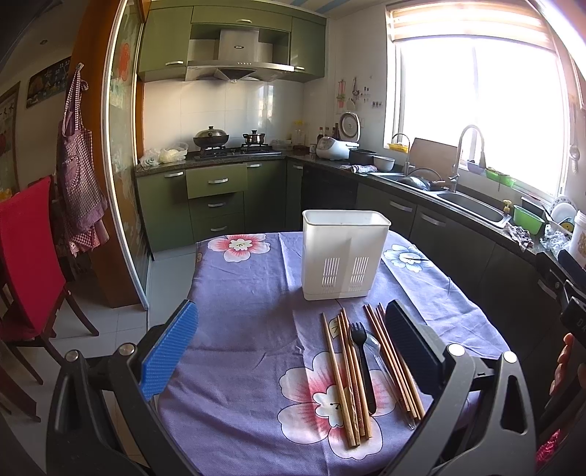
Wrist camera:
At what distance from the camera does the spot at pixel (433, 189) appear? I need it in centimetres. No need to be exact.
I'd say 108 centimetres.
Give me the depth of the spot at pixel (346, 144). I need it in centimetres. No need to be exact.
158 centimetres, roughly.
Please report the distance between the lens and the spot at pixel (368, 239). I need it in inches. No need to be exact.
It's about 14 inches away.
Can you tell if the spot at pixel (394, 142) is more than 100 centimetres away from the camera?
yes
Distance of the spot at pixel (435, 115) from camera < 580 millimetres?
no
